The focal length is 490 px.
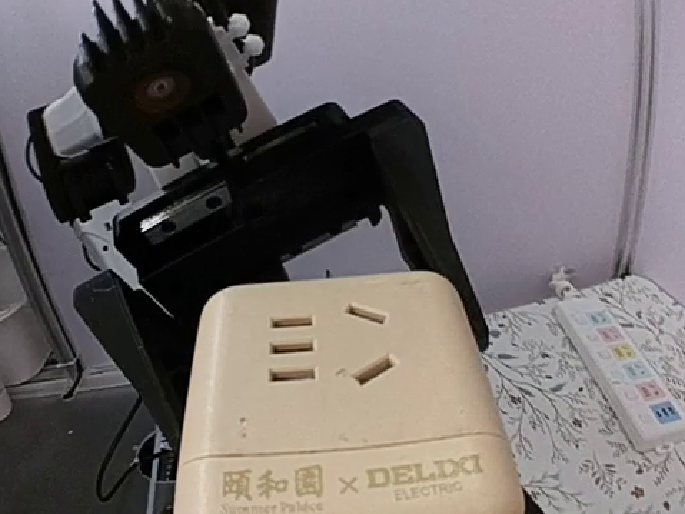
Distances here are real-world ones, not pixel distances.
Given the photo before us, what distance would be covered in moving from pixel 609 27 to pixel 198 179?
765mm

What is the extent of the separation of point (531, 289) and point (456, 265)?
768 millimetres

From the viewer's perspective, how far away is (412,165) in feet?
0.51

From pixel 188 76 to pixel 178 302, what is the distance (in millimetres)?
100

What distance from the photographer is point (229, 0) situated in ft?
0.61

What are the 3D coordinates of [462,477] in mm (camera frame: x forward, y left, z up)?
(66, -18, -33)

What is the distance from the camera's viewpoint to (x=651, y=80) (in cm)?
68.0

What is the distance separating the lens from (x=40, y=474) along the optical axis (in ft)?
1.76

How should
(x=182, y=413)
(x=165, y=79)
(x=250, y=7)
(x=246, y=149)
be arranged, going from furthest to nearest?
(x=250, y=7)
(x=246, y=149)
(x=182, y=413)
(x=165, y=79)

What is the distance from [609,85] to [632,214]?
248 mm

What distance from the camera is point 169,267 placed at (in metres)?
0.18

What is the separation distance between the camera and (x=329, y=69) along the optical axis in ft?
2.02

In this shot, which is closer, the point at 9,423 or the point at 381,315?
the point at 381,315

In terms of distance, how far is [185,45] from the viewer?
0.11 meters

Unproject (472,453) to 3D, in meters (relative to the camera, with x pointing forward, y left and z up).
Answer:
(0.069, -0.020, -0.030)

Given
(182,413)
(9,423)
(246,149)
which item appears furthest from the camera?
(9,423)

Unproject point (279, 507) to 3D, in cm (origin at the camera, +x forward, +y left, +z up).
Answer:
(6.4, 0.9, -3.6)

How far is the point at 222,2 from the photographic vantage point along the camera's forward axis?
18.5cm

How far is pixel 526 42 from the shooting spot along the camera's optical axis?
25.26 inches

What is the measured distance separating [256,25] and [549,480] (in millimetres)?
532

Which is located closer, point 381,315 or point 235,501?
point 235,501

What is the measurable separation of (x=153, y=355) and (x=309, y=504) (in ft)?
0.34

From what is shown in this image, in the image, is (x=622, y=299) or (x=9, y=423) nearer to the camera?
(x=9, y=423)
